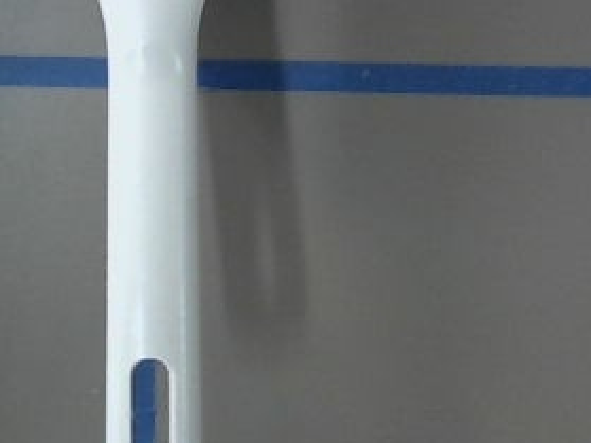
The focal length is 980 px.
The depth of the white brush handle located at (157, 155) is 26cm.
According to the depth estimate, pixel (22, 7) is 30cm from the camera.
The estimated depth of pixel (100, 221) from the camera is 32cm.
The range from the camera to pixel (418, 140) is 32cm.
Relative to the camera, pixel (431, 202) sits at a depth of 33cm.
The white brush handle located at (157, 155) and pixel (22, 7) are 8cm apart.
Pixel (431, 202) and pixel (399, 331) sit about 5cm from each other.
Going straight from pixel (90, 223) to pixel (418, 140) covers 11cm.
